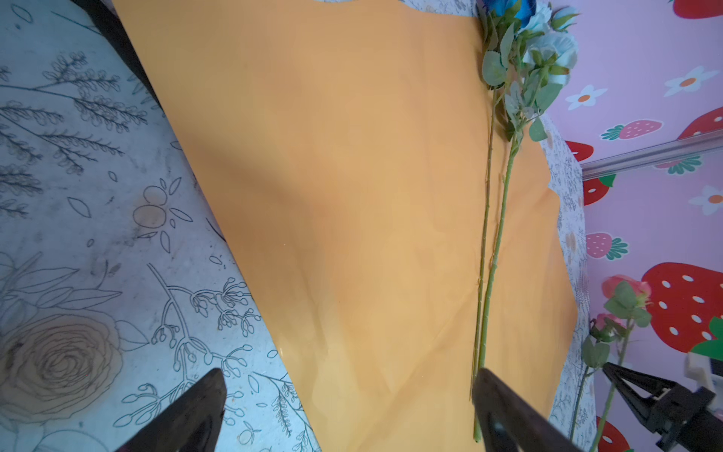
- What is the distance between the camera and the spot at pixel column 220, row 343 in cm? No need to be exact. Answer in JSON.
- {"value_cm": 14}
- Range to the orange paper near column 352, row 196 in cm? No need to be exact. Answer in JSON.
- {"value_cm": 20}
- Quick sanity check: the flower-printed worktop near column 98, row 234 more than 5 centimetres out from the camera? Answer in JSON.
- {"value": true}
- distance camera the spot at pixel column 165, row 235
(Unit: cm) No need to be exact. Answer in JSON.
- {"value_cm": 13}
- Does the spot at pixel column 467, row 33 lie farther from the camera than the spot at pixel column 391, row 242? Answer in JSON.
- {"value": true}
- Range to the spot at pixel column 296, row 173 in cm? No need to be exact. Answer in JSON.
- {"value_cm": 17}
